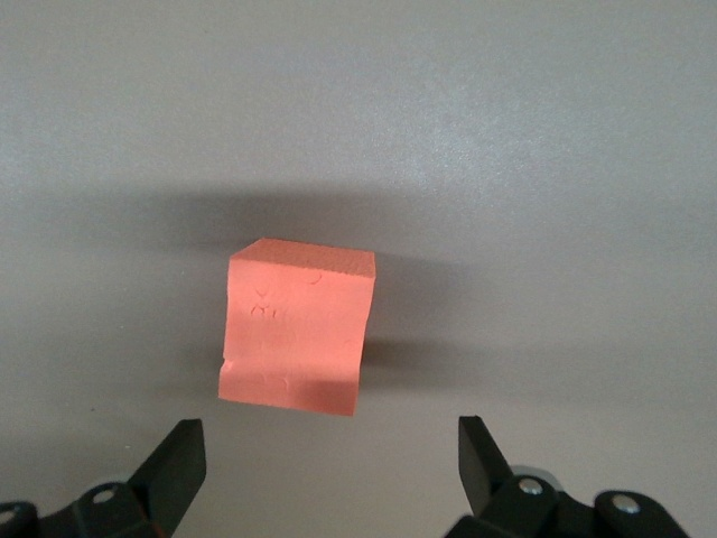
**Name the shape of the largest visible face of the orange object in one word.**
Rectangle

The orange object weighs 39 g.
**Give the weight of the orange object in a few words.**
39 g

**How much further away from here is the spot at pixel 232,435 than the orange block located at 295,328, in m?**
0.067m

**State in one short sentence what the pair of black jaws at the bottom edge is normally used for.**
They are normally used for grasping and holding objects.

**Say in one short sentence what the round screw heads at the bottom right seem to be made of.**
They seem to be made of metal.

